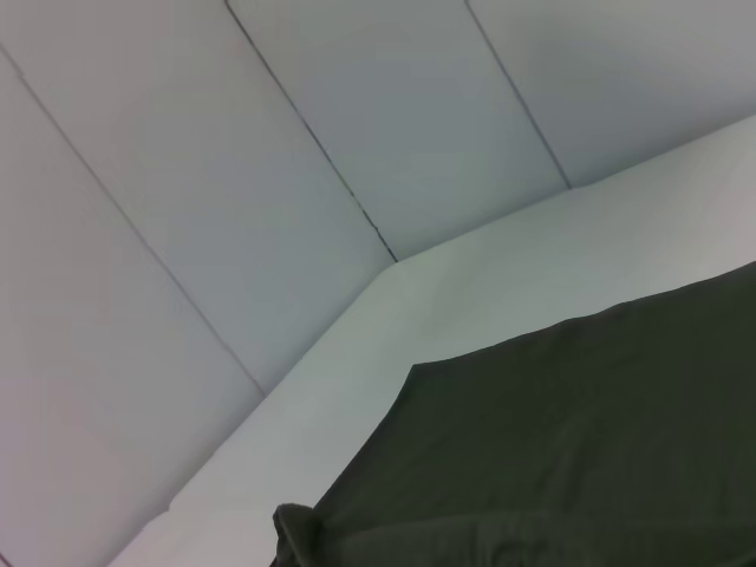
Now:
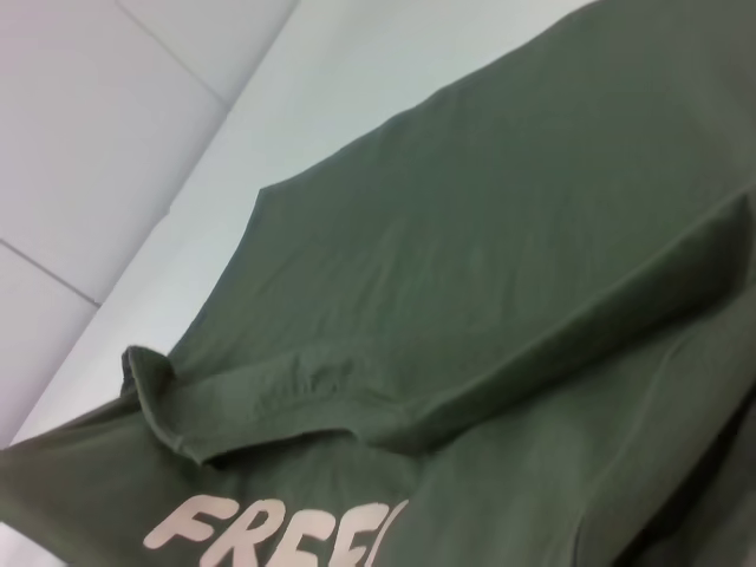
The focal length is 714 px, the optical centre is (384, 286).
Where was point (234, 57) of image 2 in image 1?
[281, 344]
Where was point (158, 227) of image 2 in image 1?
[148, 529]
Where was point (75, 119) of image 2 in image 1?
[95, 394]
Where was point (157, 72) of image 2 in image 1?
[197, 352]
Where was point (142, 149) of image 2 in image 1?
[158, 432]
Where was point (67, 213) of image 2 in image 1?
[53, 498]
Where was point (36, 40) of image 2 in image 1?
[80, 308]
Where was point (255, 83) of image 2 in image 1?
[296, 377]
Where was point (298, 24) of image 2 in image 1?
[352, 323]
